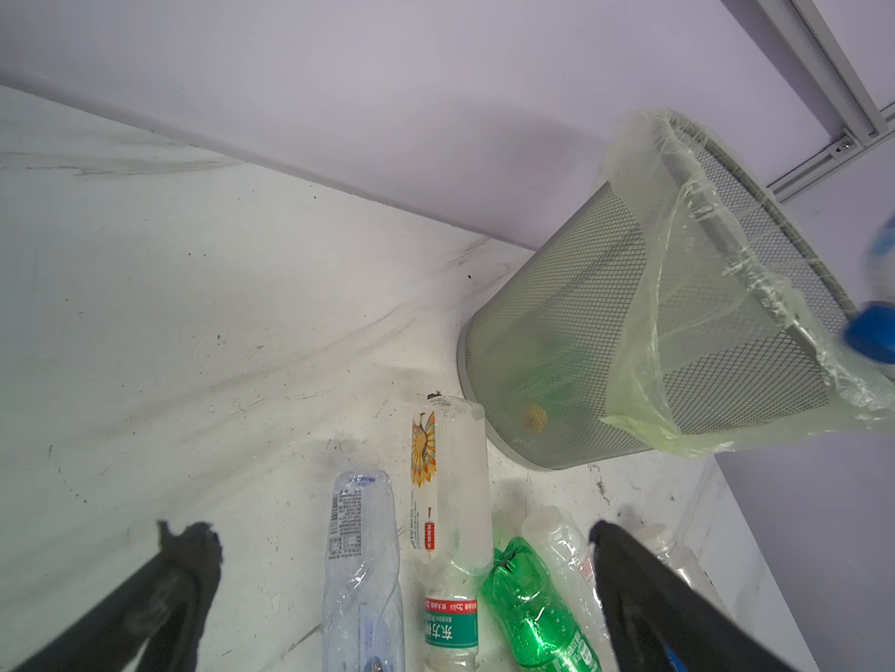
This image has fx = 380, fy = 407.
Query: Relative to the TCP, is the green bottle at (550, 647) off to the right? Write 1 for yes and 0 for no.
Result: 1
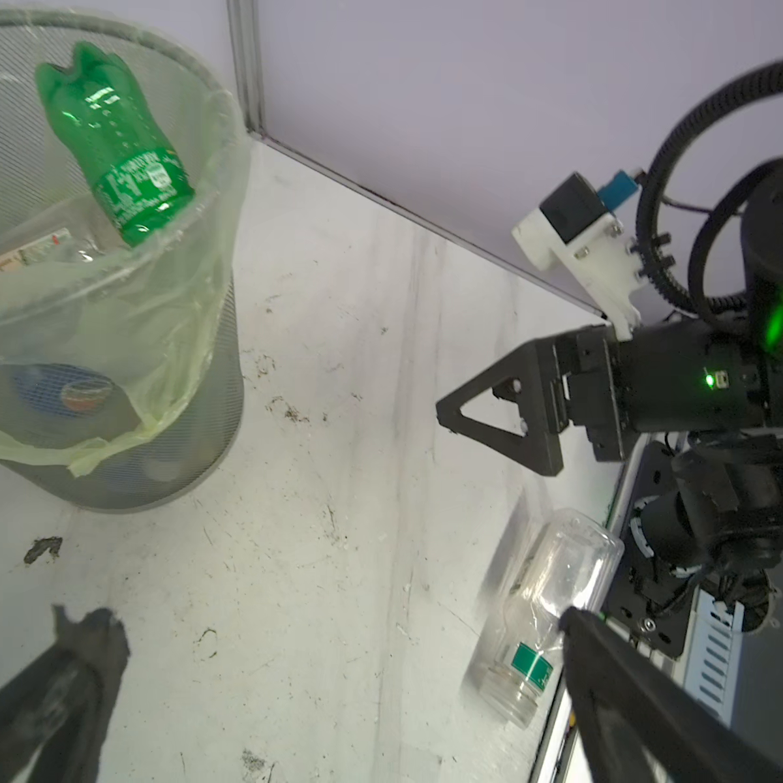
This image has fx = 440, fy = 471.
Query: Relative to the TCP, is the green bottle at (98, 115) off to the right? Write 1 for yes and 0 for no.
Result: 0
